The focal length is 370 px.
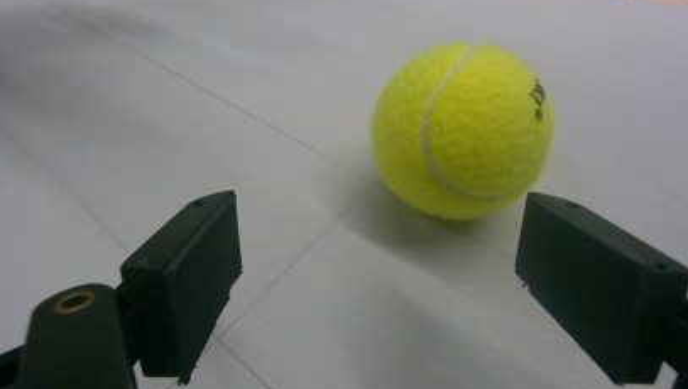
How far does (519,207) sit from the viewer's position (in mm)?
164

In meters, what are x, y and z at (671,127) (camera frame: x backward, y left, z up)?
(-0.198, -0.178, 0.036)

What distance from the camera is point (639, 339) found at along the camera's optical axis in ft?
0.204

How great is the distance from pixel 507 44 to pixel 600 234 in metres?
0.225

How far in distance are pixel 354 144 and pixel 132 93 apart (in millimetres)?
143

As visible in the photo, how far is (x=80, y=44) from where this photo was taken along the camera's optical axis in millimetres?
263

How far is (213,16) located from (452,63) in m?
0.242

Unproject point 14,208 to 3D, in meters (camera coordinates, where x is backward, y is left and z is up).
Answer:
(-0.166, 0.151, -0.007)

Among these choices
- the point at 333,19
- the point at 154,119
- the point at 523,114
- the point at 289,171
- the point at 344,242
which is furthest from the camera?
the point at 333,19

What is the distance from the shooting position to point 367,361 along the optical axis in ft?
0.401

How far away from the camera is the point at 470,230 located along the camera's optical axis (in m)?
0.156

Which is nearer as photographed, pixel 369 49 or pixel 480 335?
pixel 480 335

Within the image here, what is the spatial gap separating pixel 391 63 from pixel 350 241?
0.140m

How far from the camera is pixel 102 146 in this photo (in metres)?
0.193

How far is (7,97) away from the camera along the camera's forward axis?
0.222 m

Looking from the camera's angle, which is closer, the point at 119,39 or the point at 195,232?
the point at 195,232

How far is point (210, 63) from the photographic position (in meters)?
0.244
